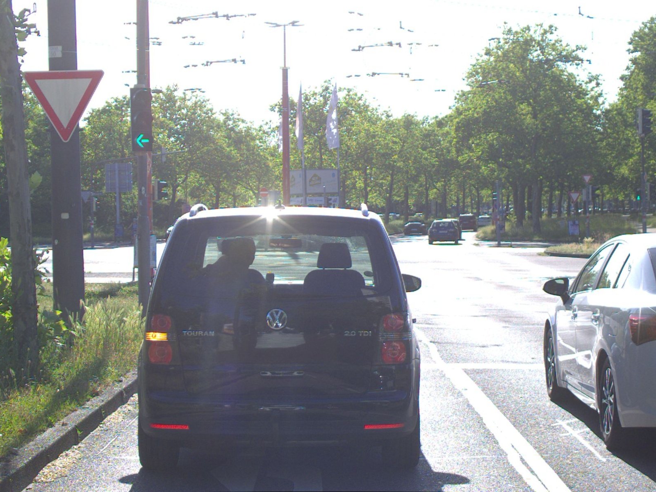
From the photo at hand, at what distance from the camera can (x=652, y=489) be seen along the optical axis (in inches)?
318

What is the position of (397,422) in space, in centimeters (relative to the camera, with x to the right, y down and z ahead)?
(40, 99, 794)

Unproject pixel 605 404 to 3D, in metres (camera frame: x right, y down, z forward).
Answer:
(1.99, 1.13, 10.06)

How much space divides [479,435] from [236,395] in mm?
2768

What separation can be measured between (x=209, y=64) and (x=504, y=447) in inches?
974

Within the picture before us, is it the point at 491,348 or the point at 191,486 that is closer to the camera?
the point at 191,486

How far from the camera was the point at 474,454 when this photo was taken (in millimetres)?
9280

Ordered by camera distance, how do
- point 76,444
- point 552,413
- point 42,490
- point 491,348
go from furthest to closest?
point 491,348
point 552,413
point 76,444
point 42,490

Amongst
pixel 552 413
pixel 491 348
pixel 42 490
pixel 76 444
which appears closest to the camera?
pixel 42 490

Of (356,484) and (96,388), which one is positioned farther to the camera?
(96,388)

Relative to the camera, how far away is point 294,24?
3138 inches

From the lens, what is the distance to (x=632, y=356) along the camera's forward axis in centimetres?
902

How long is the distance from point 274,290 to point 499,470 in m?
2.12

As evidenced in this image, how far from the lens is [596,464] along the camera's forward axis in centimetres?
895

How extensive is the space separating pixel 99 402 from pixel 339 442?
348cm

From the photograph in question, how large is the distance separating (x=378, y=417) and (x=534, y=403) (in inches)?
170

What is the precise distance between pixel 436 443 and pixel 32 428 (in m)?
2.80

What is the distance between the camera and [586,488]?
325 inches

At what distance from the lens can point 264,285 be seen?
387 inches

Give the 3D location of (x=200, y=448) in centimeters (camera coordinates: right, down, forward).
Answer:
(-77, 121, 849)

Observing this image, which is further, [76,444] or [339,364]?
[76,444]

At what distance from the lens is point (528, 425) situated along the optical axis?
10.7 meters

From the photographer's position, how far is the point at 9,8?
12264 millimetres
